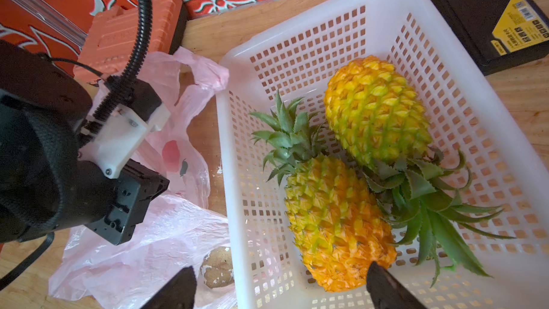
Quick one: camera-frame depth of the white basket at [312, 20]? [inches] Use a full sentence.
The z-distance from the camera to the white basket at [312, 20] is 10.3in.

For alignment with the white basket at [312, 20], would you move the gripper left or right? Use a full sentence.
For alignment with the white basket at [312, 20], the direction of travel is right.

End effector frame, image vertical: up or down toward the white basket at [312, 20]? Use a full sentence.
To point straight at the white basket at [312, 20], the robot's hand shifts in its camera picture up.

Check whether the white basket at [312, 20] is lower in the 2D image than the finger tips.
No.

